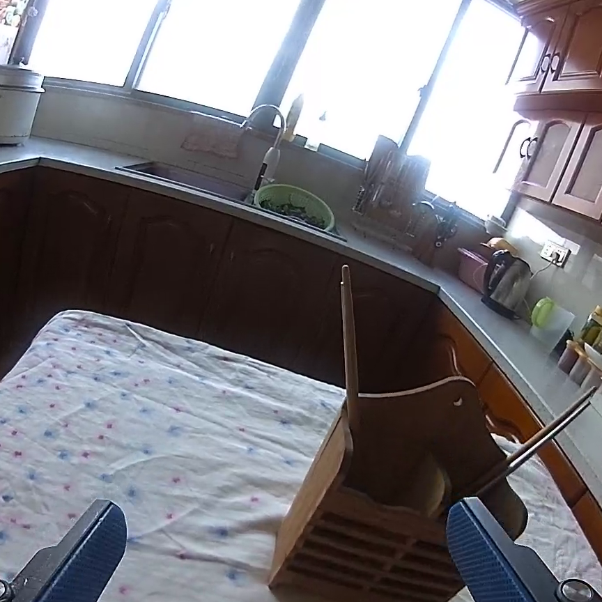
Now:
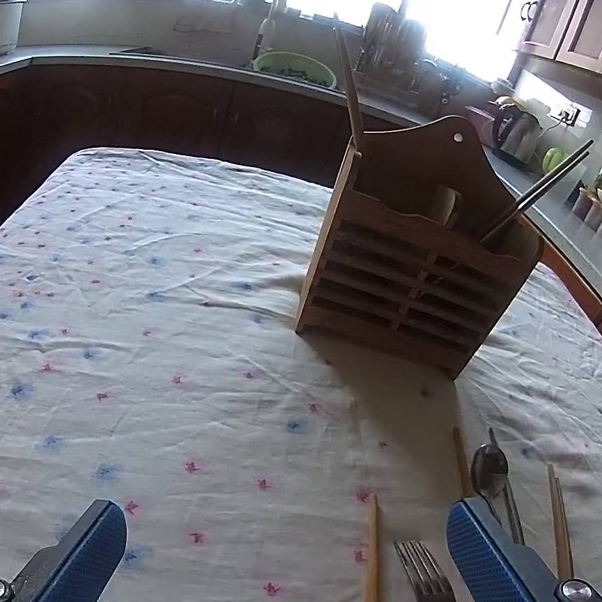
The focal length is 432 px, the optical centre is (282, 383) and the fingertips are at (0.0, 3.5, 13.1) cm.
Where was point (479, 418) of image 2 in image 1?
out of view
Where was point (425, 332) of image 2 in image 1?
[396, 593]
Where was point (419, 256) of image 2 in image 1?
[398, 541]
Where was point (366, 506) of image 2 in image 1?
out of view
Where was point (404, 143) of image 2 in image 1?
[400, 407]
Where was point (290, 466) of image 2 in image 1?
out of view
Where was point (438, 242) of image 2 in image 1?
[420, 529]
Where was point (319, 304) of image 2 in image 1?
[294, 570]
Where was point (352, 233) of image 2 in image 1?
[334, 522]
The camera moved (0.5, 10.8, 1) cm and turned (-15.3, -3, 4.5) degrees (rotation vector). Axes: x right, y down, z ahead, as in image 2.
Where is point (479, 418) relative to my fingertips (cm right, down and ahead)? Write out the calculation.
Same point in image 1: out of view, so can't triangulate
Depth ≈ 30.9 cm
Right of the camera ≈ 15.3 cm
Down from the camera ≈ 2.7 cm
Offset = (right, down, depth) - fingertips = (15.3, 2.7, 30.9) - (0.0, 3.5, 13.1) = (15.3, -0.8, 17.8) cm
Is that point where the fingertips would close? no
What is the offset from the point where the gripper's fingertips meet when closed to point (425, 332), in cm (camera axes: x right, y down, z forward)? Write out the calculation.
Same point in image 1: (396, 593)
Lens distortion: too large to triangulate
Depth ≈ 31.0 cm
Right of the camera ≈ 10.8 cm
Down from the camera ≈ -3.9 cm
Offset = (right, down, depth) - fingertips = (10.8, -3.9, 31.0) - (0.0, 3.5, 13.1) = (10.8, -7.4, 17.9) cm
Is that point where the fingertips would close? no
